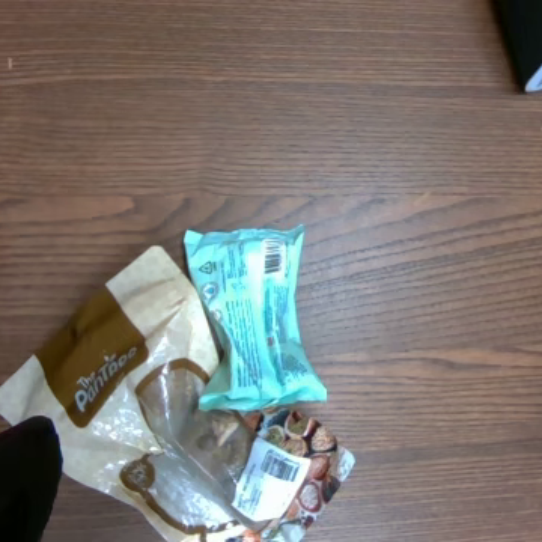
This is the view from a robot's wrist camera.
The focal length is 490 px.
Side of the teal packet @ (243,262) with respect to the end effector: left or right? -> Left.
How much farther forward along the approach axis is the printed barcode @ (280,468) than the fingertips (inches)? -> The printed barcode @ (280,468) is 6.0in ahead.
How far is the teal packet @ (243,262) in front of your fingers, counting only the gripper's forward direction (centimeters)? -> 23.5cm in the pointing direction.
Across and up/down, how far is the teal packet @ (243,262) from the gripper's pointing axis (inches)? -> It's 1.8in left and 2.8in down.
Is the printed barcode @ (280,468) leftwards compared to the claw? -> yes
